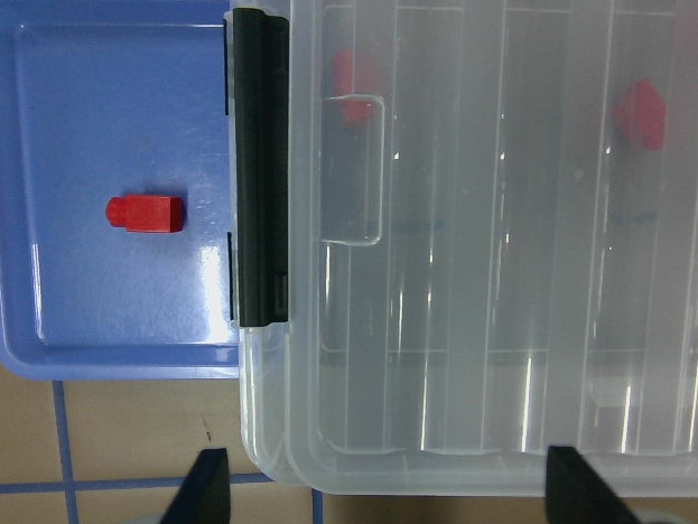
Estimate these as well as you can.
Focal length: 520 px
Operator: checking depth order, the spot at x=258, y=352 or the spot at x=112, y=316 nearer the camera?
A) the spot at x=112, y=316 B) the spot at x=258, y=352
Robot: B) the spot at x=258, y=352
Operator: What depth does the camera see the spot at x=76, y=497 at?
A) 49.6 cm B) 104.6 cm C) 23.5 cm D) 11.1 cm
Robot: A) 49.6 cm
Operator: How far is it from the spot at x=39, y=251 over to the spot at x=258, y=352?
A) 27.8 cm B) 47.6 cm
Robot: A) 27.8 cm
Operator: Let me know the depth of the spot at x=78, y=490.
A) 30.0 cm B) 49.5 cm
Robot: B) 49.5 cm
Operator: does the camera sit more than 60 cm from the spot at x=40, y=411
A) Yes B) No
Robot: B) No
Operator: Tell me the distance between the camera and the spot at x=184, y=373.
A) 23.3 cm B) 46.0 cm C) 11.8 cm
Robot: B) 46.0 cm
